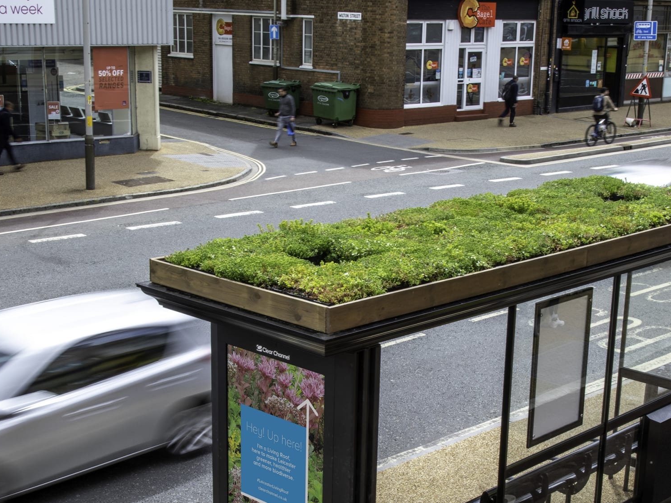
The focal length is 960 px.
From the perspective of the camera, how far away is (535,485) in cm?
680

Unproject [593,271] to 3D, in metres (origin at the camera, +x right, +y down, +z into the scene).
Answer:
(1.77, 0.14, 6.59)

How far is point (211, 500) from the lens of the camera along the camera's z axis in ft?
25.5

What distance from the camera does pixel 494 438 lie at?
7065 mm

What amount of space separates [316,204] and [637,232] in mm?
12727

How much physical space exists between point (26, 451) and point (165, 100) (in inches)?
1265

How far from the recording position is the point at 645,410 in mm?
7680

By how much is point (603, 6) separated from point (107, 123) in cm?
1926

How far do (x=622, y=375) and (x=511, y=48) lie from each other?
27715mm

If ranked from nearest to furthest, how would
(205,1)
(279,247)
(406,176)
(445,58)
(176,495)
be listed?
(279,247), (176,495), (406,176), (445,58), (205,1)

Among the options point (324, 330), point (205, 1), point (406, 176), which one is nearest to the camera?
point (324, 330)

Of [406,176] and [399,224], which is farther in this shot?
[406,176]

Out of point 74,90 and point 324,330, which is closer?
point 324,330

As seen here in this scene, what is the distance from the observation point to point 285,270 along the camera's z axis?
5699 millimetres

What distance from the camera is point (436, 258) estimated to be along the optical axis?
5.94 metres

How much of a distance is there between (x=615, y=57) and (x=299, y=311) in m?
34.8

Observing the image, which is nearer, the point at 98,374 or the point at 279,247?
the point at 279,247

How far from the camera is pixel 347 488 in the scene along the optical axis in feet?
18.7

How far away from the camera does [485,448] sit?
7222mm

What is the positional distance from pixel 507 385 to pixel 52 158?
19.8 m

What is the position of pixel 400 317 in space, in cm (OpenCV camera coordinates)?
(37, 37, 550)

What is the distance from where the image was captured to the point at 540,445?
6.76m

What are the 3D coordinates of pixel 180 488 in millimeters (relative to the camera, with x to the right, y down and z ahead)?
(-1274, 1955, 7972)
